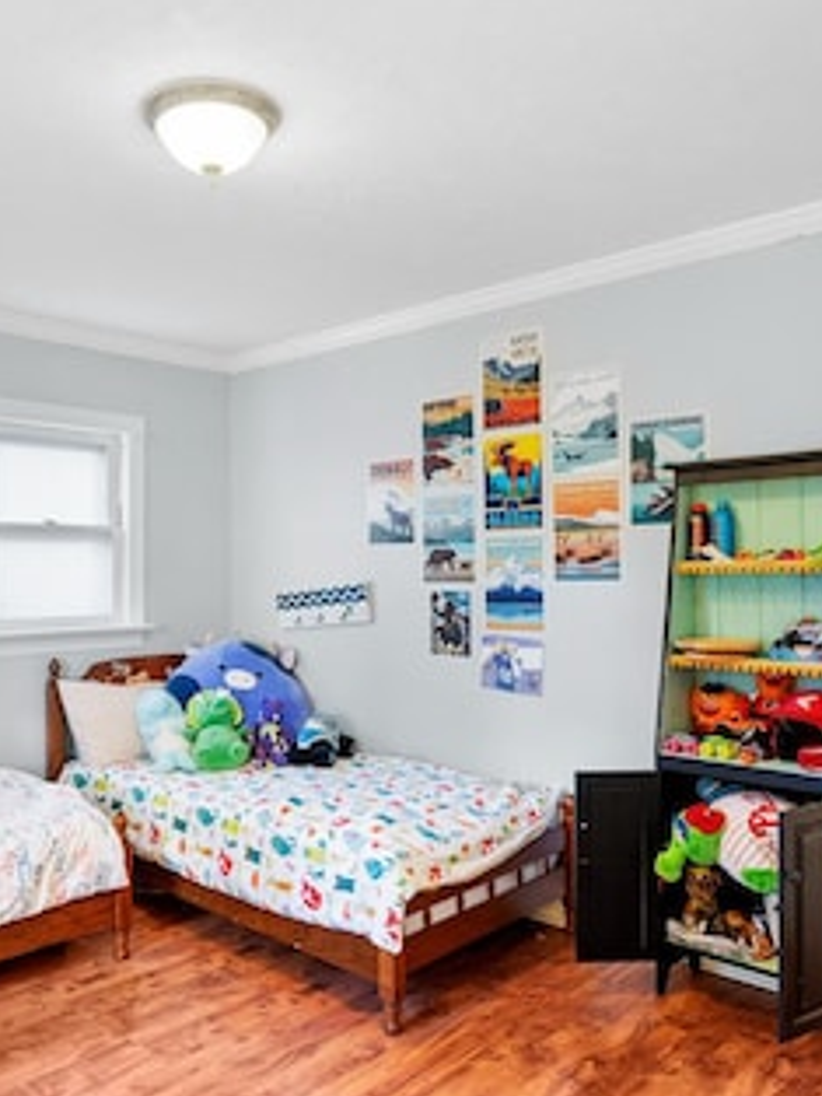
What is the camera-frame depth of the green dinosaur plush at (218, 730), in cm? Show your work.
Opposite edges: (218, 690), (218, 772)
True size parallel to the image plane ≈ 34.5 cm
Apparent size = 772 - 690 = 82 px
Focal length ≈ 990 px
Depth = focal length * true size / apparent size = 990 * 34.5 / 82 = 416.5 cm
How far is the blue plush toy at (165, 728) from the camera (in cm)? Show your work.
Opposite edges: (156, 685), (170, 772)
True size parallel to the image plane ≈ 37.5 cm
Apparent size = sqrt((170 - 156)^2 + (772 - 685)^2) = 88 px
Depth = focal length * true size / apparent size = 990 * 37.5 / 88 = 421.9 cm
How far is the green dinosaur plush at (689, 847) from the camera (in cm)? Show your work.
Opposite edges: (681, 810), (681, 881)
True size parallel to the image plane ≈ 22.0 cm
Apparent size = 881 - 810 = 71 px
Depth = focal length * true size / apparent size = 990 * 22.0 / 71 = 306.8 cm
